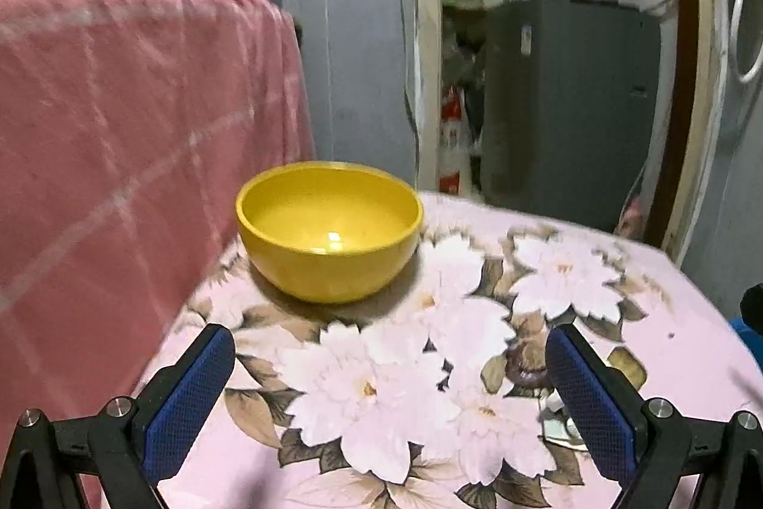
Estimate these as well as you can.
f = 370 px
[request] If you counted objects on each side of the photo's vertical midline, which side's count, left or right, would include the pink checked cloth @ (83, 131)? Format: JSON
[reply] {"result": "left"}
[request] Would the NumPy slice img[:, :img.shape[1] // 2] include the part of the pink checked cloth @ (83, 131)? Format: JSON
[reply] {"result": "yes"}
